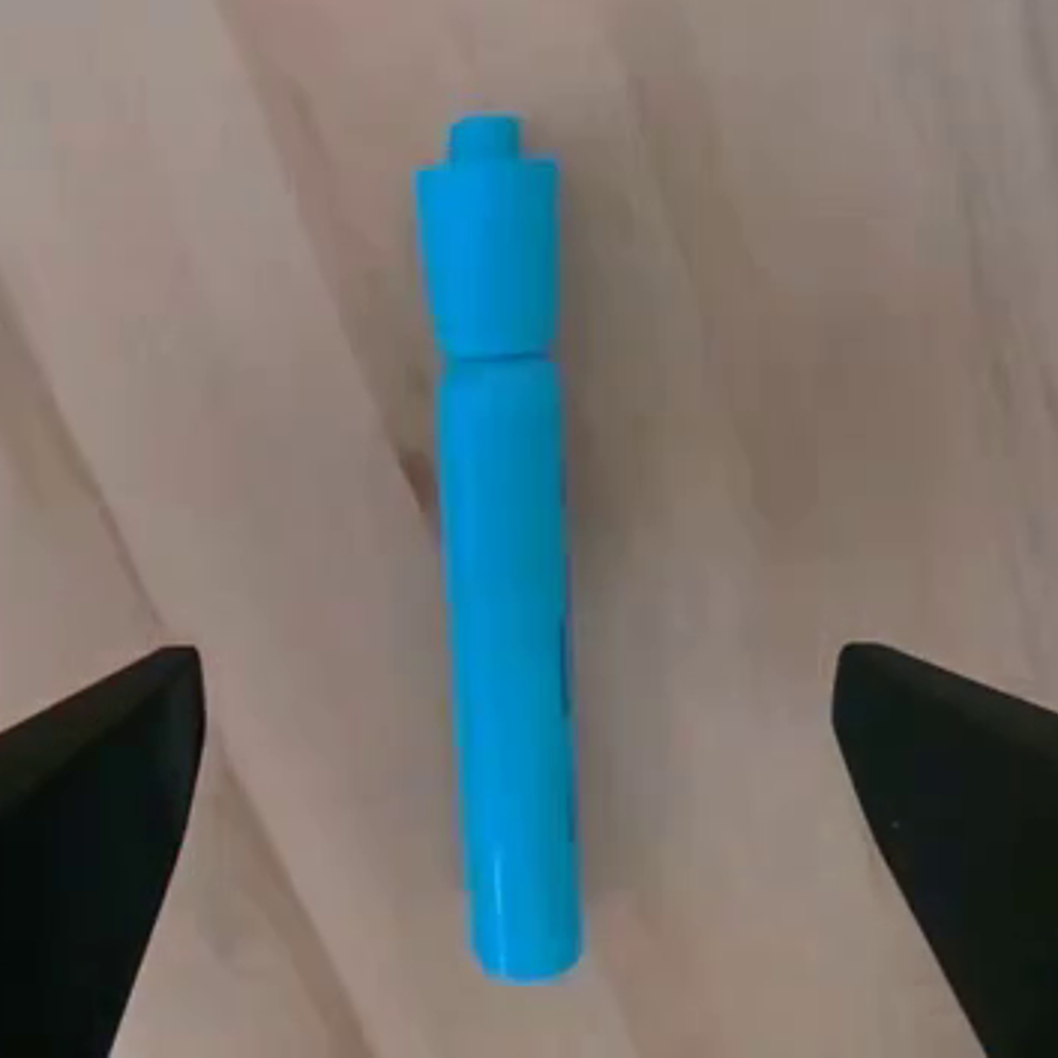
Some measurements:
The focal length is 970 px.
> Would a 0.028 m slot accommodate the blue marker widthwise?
yes
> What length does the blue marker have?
Lengthwise, the blue marker comes in at around 0.125 m.
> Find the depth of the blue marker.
In this image, the depth of the blue marker is roughly 0.133 m.
